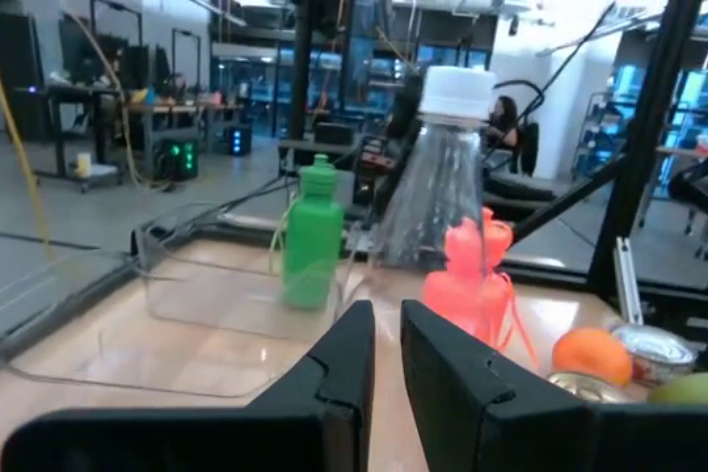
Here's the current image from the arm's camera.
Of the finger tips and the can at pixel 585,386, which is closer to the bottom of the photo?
The can at pixel 585,386
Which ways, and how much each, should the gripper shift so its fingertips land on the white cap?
Right by 0.038m; up by 0.055m; forward by 0.099m
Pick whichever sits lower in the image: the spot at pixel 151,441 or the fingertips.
The spot at pixel 151,441
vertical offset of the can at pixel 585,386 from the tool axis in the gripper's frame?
Down by 0.207m
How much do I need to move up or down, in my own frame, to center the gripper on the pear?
Down by 0.189m
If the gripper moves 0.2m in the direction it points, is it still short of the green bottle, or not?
Yes
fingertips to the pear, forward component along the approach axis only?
About 0.205m
